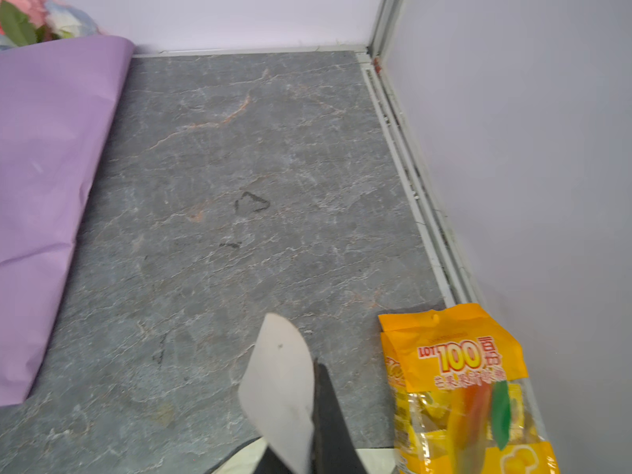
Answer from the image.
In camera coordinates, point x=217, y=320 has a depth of 0.313 m.
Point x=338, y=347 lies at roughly 0.321 m from the camera.
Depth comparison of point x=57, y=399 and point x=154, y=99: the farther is point x=154, y=99.
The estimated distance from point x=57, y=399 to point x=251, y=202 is 0.283 m.
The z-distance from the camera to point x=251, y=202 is 0.373 m.
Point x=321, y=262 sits 0.355 m from the camera.
